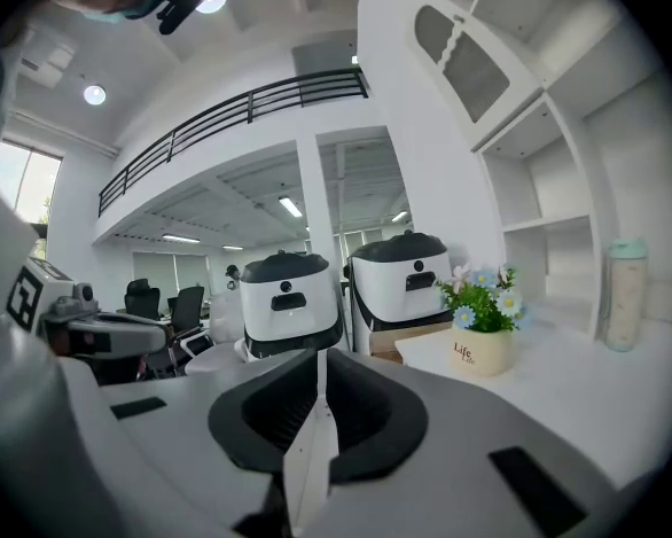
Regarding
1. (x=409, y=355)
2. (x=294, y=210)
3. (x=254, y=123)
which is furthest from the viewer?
(x=294, y=210)

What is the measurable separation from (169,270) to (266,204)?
4152mm

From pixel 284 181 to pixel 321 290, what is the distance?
265.1 cm

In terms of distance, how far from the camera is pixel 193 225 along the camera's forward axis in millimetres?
3463

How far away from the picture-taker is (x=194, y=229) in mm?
3604

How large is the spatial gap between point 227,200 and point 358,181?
2.508 metres

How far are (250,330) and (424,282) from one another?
882mm

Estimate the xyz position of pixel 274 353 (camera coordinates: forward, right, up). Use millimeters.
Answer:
(766, -294, -415)

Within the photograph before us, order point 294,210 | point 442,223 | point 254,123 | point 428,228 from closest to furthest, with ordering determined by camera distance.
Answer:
point 442,223
point 428,228
point 254,123
point 294,210

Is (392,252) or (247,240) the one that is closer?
(392,252)

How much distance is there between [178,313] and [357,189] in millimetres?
3734

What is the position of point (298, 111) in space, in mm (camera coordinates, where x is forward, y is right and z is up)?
(1495, -384, 1732)

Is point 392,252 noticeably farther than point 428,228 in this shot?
No

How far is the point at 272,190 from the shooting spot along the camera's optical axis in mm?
2981

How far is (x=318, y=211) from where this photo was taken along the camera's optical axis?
154.4cm

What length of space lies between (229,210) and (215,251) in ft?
7.935

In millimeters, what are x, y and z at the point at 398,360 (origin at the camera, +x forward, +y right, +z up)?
(516, 206, -298)

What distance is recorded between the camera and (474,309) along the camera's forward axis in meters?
0.224

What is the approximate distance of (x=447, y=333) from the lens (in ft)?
1.329

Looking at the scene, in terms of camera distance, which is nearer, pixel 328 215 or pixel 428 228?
pixel 428 228

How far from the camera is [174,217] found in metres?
2.760

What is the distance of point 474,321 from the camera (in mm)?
219

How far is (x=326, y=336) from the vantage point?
0.840m
